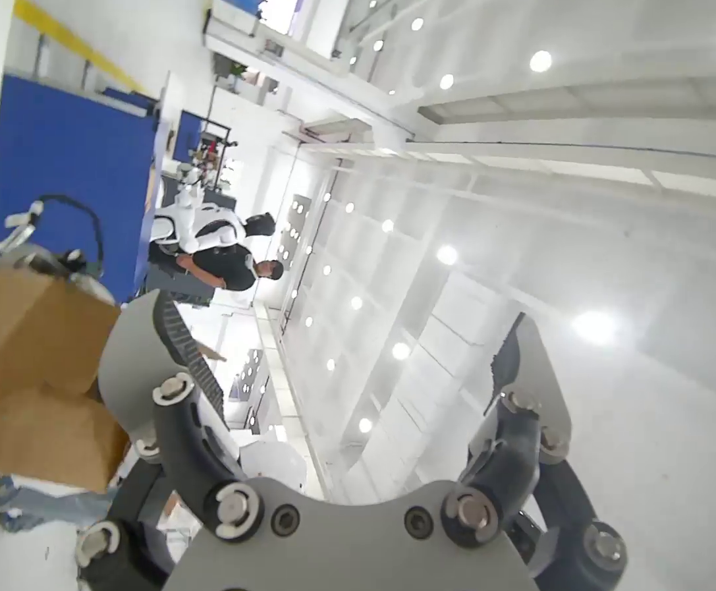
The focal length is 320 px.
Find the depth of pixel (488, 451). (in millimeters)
75 mm

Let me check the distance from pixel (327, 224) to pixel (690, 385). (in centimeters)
750 cm

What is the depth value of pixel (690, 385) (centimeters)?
269 cm

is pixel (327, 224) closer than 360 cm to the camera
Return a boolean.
false

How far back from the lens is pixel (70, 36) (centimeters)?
168 cm

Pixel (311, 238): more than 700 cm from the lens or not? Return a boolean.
true

